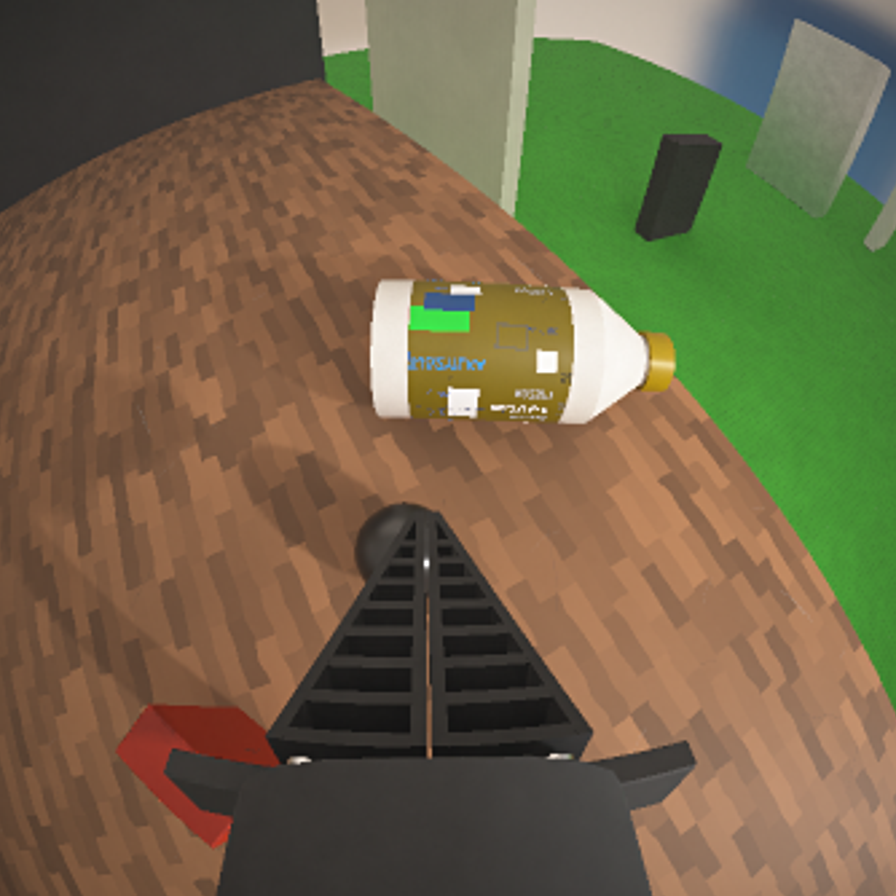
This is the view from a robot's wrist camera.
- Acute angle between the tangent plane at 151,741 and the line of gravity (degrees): 90
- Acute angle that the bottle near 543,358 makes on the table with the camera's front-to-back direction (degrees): 90
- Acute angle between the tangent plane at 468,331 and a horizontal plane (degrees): 28
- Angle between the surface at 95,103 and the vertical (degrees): 0
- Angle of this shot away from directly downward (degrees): 30
